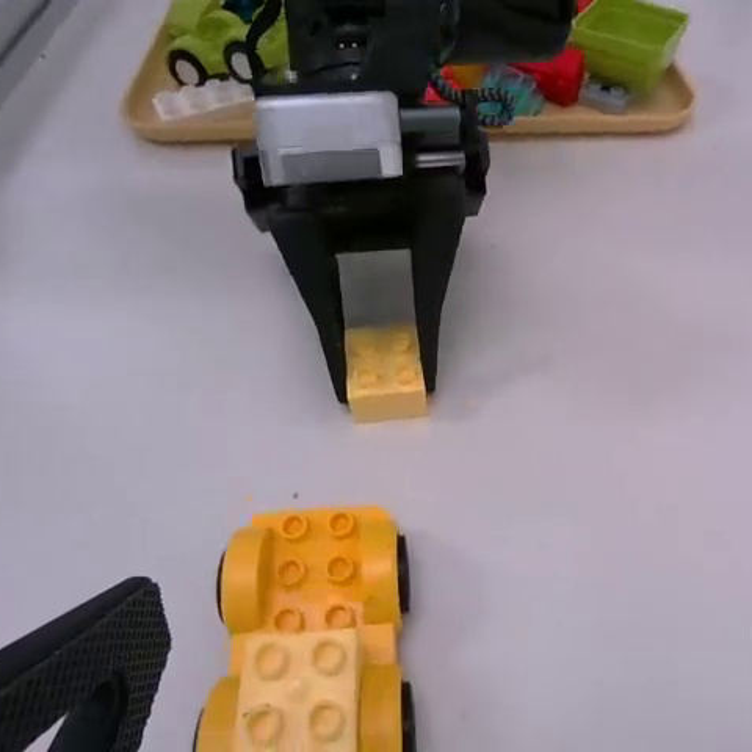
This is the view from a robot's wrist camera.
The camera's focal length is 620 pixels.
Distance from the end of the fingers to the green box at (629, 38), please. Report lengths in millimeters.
441 mm
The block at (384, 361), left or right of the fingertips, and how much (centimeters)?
Left by 3.1 cm
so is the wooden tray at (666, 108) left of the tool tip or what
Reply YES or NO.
NO
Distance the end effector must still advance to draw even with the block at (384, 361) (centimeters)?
16.6 cm
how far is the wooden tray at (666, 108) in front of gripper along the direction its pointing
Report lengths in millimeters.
388 mm
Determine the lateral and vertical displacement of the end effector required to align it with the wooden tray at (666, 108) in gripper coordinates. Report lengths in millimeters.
Right by 142 mm and up by 59 mm
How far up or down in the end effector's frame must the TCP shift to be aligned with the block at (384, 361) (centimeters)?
Down by 3.2 cm
